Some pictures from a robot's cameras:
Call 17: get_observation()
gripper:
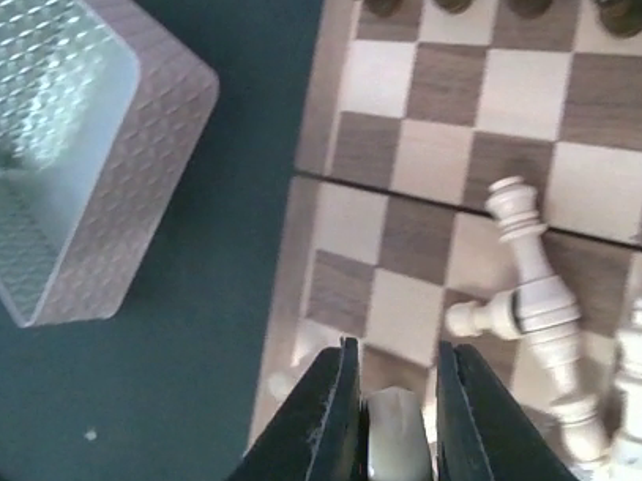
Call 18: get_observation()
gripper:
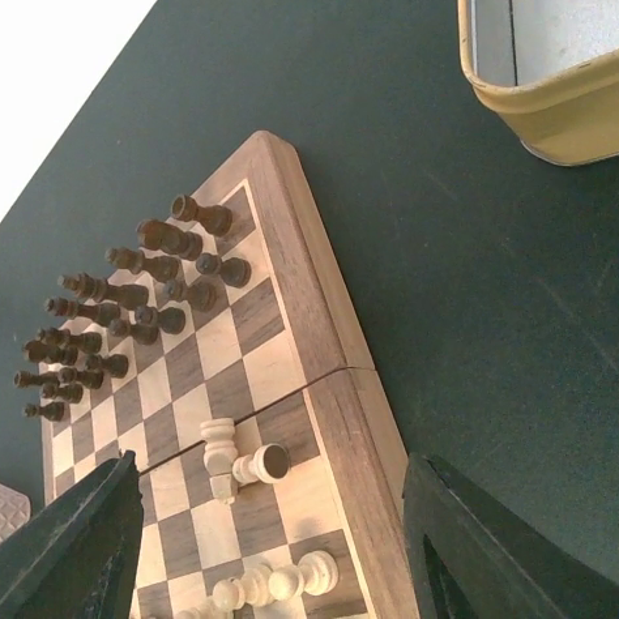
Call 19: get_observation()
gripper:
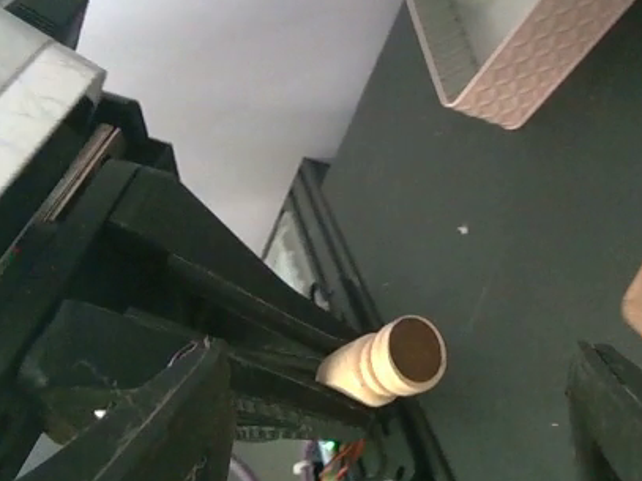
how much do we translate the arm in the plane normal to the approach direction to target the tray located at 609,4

Right 11.3 centimeters, then up 0.5 centimeters.

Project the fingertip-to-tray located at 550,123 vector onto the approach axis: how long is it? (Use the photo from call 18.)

Roughly 9.9 centimeters.

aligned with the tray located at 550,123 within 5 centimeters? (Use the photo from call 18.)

No.

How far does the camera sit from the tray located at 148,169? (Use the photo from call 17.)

Roughly 33.0 centimeters.

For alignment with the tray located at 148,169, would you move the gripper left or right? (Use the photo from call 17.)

Left.

